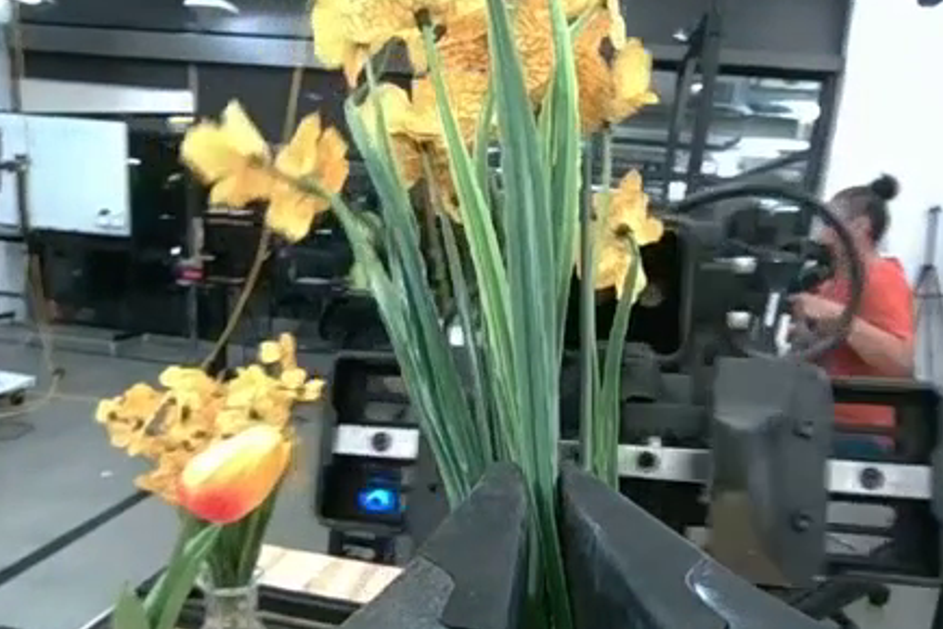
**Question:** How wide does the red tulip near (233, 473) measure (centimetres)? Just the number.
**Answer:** 3.2

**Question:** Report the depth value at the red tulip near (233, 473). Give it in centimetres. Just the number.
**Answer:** 28.9

